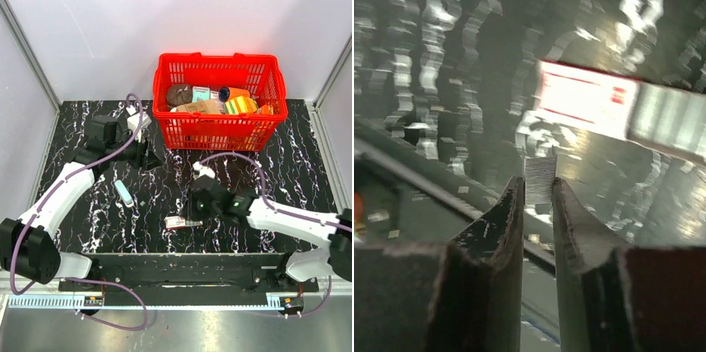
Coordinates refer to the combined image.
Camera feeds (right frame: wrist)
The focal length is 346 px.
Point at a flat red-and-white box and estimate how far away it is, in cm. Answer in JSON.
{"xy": [638, 114], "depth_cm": 22.0}
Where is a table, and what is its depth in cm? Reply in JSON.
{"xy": [498, 123], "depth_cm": 28.5}
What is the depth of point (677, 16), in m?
0.203
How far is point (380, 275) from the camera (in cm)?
3.3
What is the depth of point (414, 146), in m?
0.341
